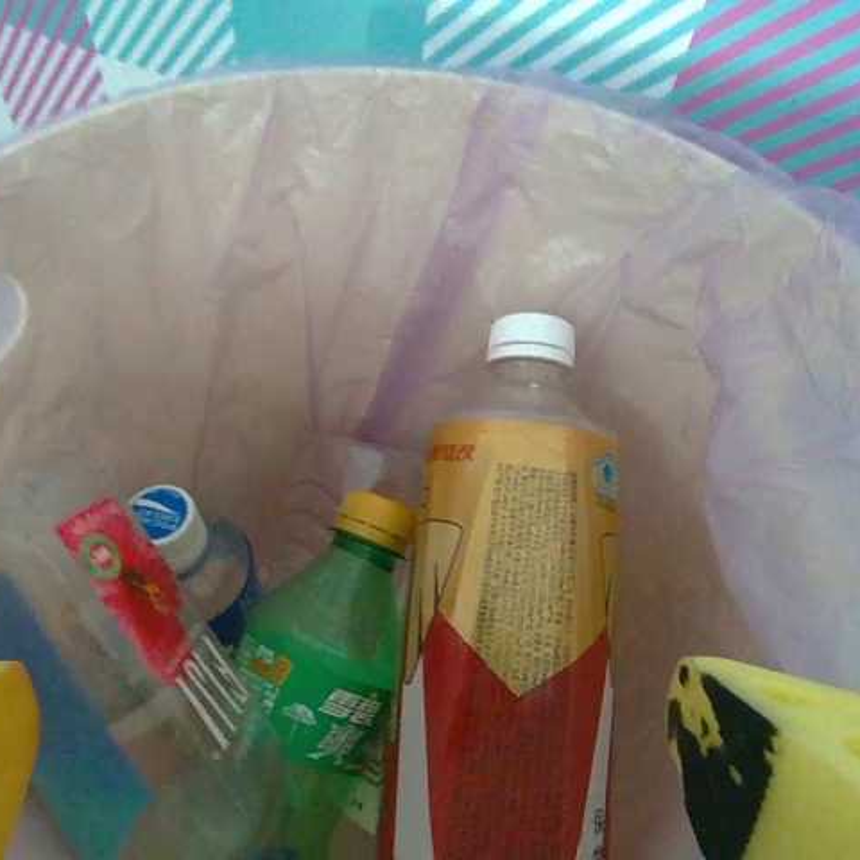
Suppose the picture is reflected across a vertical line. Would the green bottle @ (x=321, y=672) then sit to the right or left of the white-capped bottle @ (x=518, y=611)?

right

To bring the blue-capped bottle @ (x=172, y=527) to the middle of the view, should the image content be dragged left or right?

right

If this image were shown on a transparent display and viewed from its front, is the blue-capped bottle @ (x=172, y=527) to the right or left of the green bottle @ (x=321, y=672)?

left

